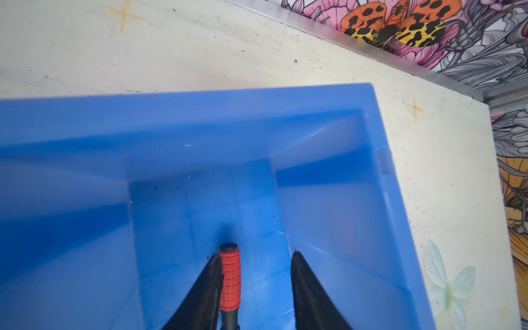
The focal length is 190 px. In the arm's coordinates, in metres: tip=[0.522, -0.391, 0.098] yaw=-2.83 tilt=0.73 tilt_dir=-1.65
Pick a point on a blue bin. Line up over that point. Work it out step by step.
Blue bin: at (153, 190)
Where the gripper would land: (230, 240)
Offset right in the picture ≈ -0.063 m
Offset up in the picture ≈ 0.039 m
Picture right, in the arm's axes = (cos(yaw), sin(yaw)) = (cos(-2.83), sin(-2.83)) = (-0.952, -0.307)
Picture up, in the arm's axes = (-sin(yaw), cos(yaw)) = (0.307, -0.952)
Move = offset right * picture right + offset up * picture up = -0.063 * (-0.952, -0.307) + 0.039 * (0.307, -0.952) = (0.072, -0.018) m
Goal = tip + move = (0.522, -0.391) + (0.072, -0.018) = (0.594, -0.409) m
Distance to move = sqrt(0.072^2 + (-0.018)^2) = 0.074 m
Lined up before the move (within 0.02 m)? 0.074 >= 0.02, so no
